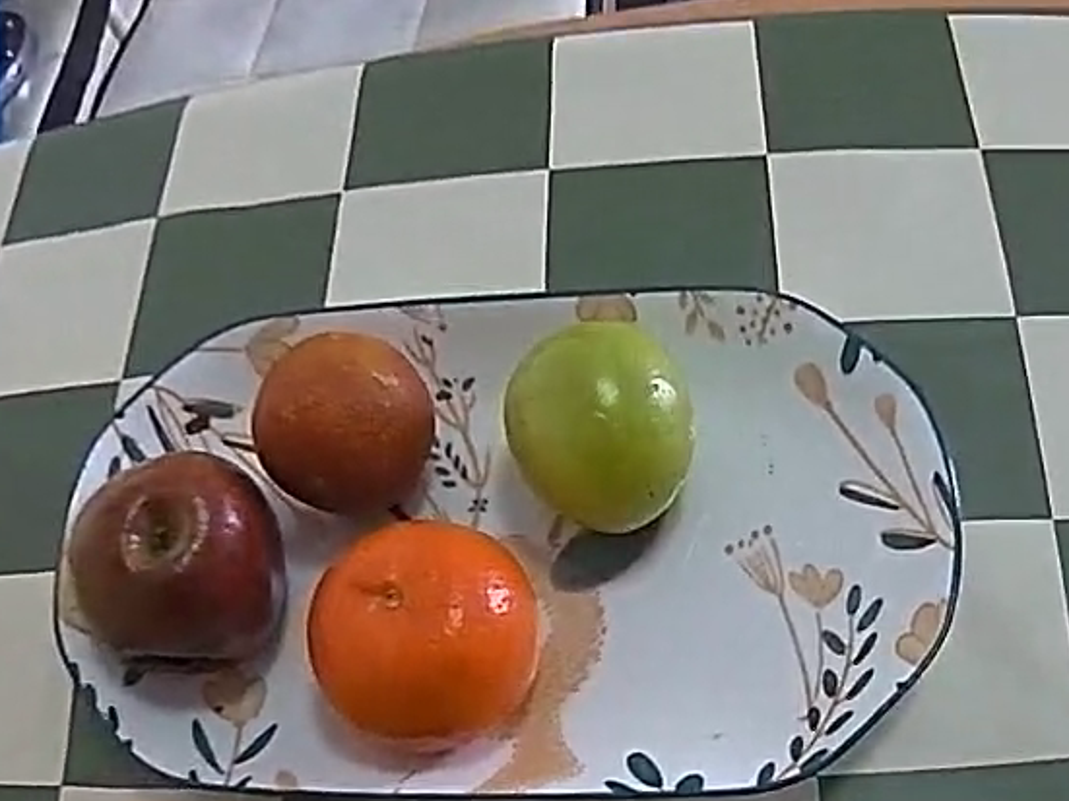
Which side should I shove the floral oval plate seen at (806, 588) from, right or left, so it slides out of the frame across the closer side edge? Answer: left
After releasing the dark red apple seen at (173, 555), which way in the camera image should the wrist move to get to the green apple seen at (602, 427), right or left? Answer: right
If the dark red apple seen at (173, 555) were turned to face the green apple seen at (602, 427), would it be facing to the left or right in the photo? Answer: right
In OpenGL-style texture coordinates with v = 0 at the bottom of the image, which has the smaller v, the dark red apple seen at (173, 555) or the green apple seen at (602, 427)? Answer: the dark red apple
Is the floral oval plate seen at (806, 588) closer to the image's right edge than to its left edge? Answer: yes
